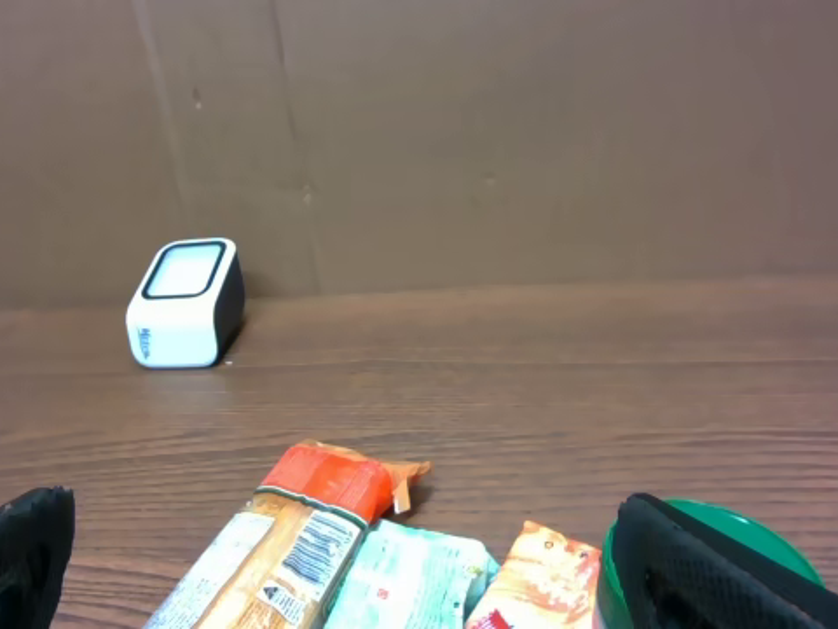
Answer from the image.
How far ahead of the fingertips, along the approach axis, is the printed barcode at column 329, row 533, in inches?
5.7 in

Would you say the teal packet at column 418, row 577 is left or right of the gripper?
right

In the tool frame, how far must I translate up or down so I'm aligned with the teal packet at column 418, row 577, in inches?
down: 6.1 in

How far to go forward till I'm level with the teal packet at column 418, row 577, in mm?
121 mm

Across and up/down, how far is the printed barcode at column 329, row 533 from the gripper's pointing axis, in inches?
left: 0.4 in, then down: 6.0 in

